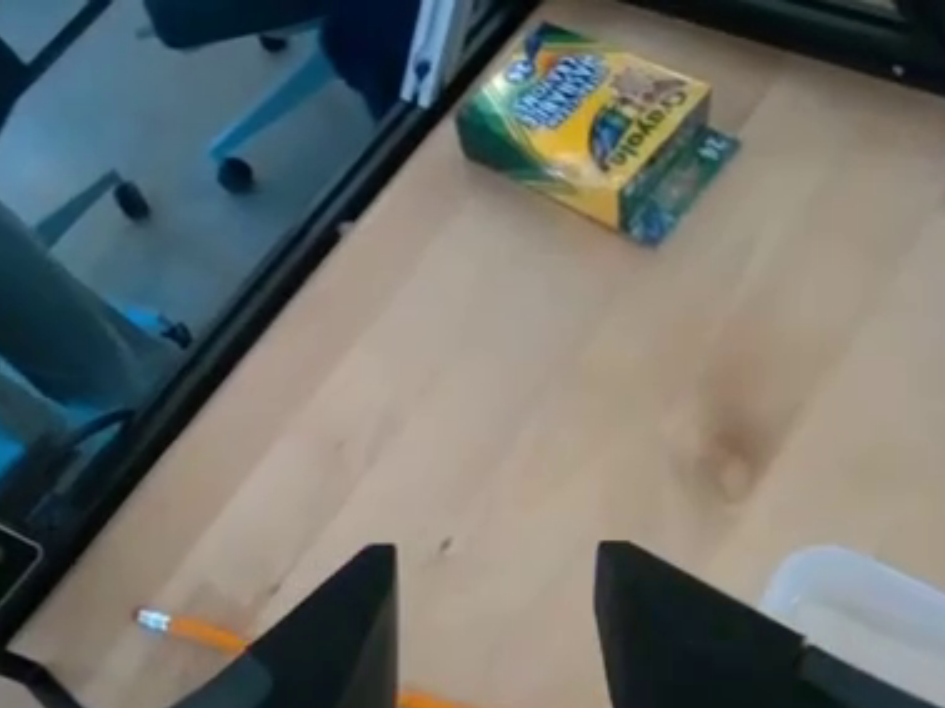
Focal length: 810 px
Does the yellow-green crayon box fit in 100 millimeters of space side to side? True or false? True.
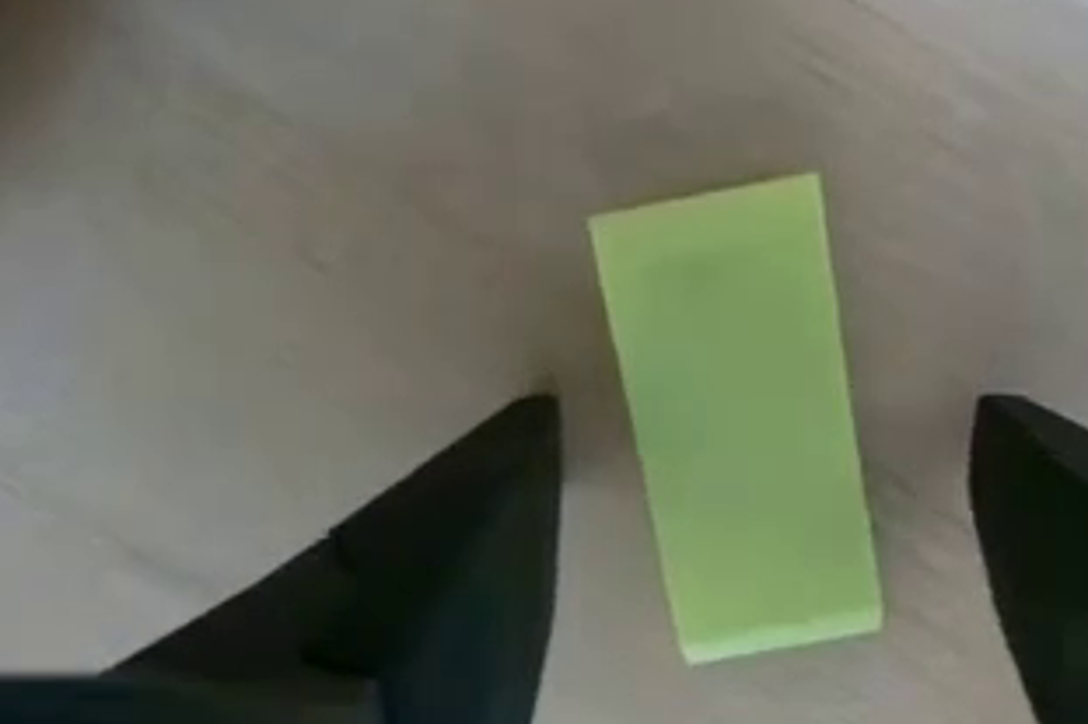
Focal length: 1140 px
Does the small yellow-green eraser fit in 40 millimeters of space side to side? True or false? True.
